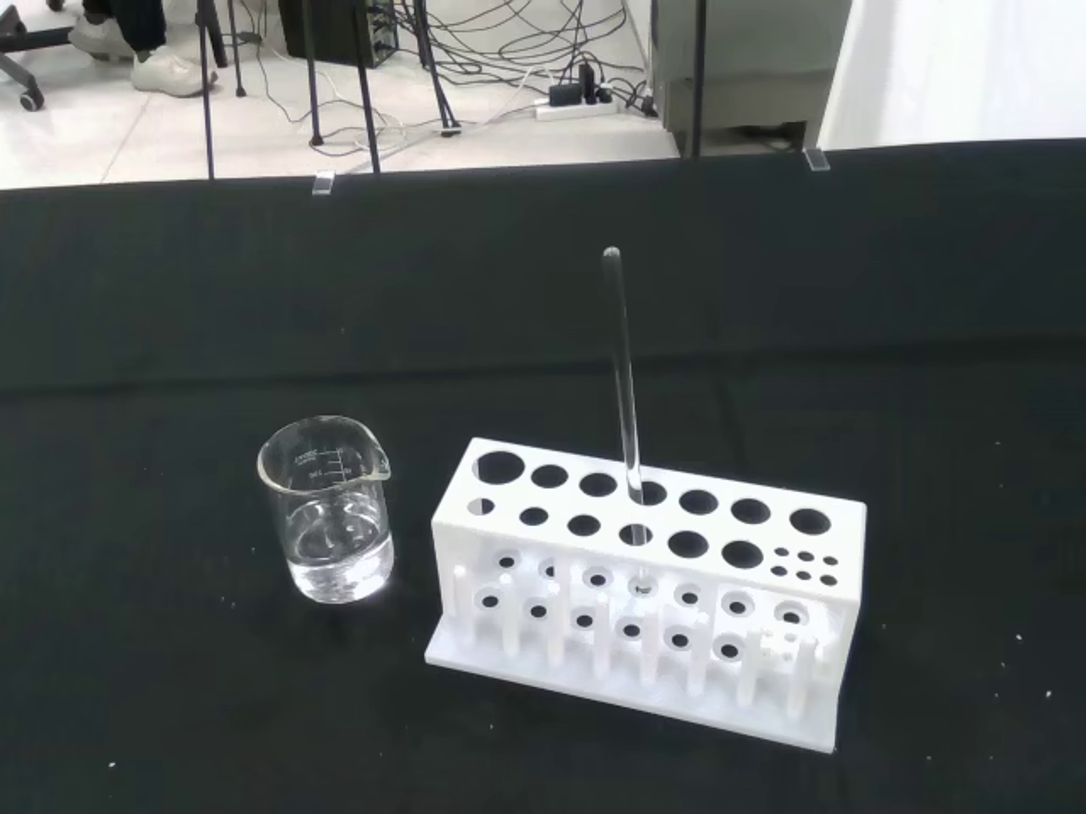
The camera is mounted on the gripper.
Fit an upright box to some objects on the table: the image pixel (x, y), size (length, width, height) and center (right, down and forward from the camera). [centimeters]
1. white test tube rack: [713, 602], [22.5, 9.8, 8.9], [5.5, 10.1, 58.1] cm
2. glass beaker: [323, 477], [6.9, 6.7, 9.8], [-12.7, 6.4, 62.7] cm

